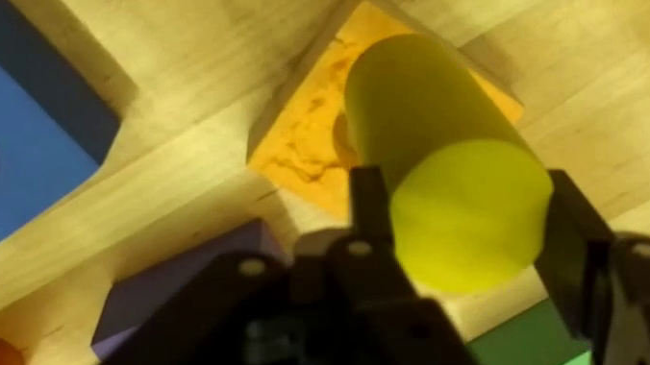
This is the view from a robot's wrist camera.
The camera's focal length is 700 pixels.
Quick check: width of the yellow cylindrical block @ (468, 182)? about 3cm
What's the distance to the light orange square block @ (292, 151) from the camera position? about 25cm
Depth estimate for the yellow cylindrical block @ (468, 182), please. about 15cm
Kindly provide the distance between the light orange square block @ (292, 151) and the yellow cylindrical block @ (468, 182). about 12cm
